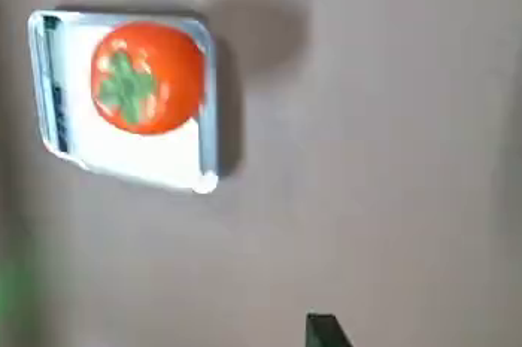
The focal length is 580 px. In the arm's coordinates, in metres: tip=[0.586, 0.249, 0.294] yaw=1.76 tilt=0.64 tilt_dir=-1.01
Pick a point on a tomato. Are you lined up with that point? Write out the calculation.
Tomato: pixel (146, 78)
Spot straight below the gripper: (418, 77)
Error right in the picture ≈ -0.151 m
Error up in the picture ≈ 0.002 m
Picture right, in the arm's axes = (cos(yaw), sin(yaw)) = (cos(1.76), sin(1.76)) = (-0.188, 0.982)
Picture up, in the arm's axes = (-sin(yaw), cos(yaw)) = (-0.982, -0.188)
Move = error right × picture right + error up × picture up = -0.151 × (-0.188, 0.982) + 0.002 × (-0.982, -0.188) = (0.026, -0.149) m
Goal = tip + move = (0.586, 0.249) + (0.026, -0.149) = (0.612, 0.100) m
Distance to move = √(0.026² + (-0.149)²) = 0.151 m
Lined up (within 0.02 m)? 0.151 ≥ 0.02, so no
